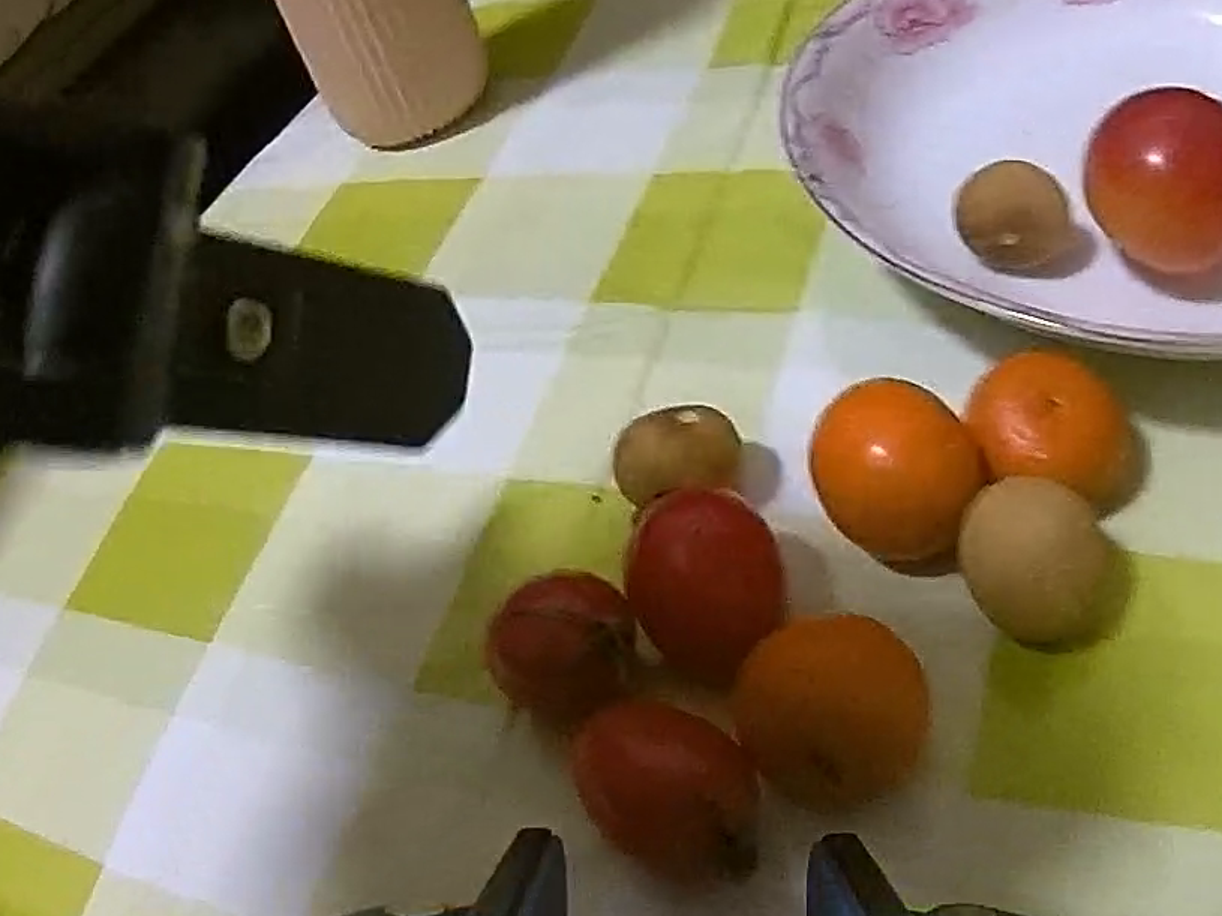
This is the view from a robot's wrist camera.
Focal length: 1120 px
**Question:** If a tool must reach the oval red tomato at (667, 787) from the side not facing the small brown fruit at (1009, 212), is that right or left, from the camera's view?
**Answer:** left

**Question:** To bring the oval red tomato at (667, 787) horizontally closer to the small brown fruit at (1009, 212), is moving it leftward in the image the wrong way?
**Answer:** yes

